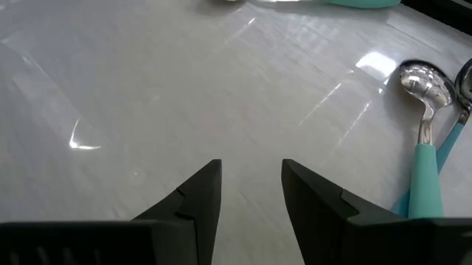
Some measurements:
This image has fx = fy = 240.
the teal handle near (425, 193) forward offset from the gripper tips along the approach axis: 0.023 metres
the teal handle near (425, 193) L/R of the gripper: right
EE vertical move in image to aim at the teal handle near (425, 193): down
